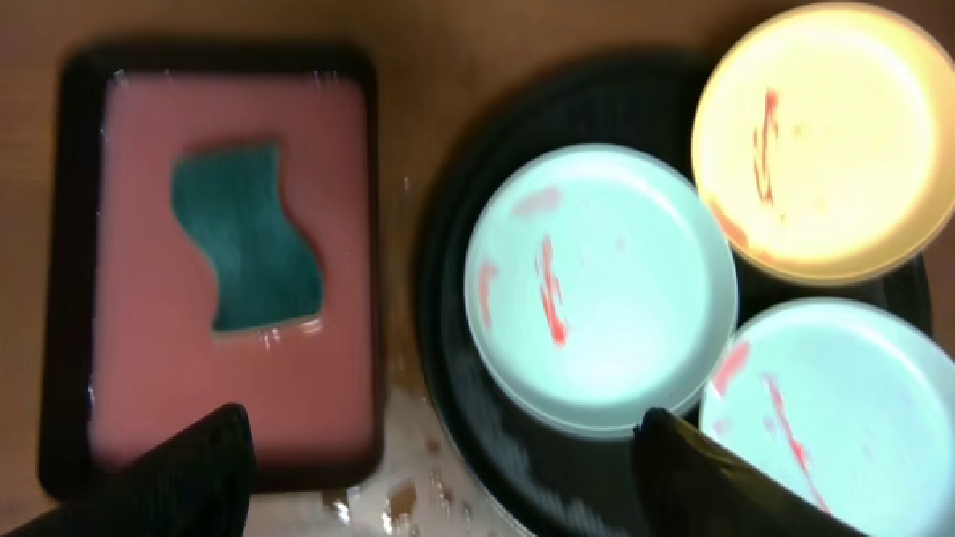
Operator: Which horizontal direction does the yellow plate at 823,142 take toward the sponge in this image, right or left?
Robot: left
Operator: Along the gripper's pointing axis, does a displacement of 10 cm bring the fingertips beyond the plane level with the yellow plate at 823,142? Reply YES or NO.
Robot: NO
